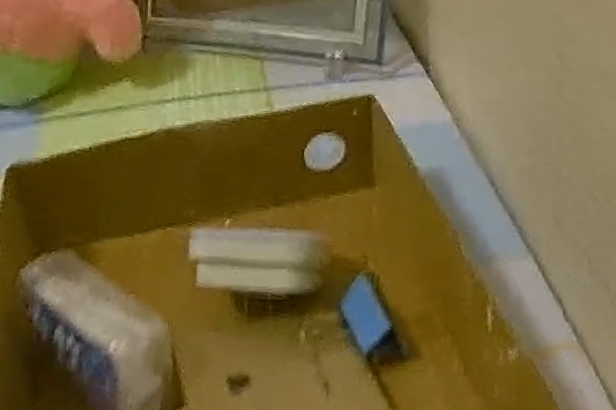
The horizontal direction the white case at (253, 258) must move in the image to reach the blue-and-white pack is left.
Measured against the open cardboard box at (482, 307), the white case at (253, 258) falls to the left in the image.
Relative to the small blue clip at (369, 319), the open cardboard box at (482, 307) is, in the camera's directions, 0.05m to the right, 0.01m up and 0.04m back.
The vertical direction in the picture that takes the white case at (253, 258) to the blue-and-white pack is down.
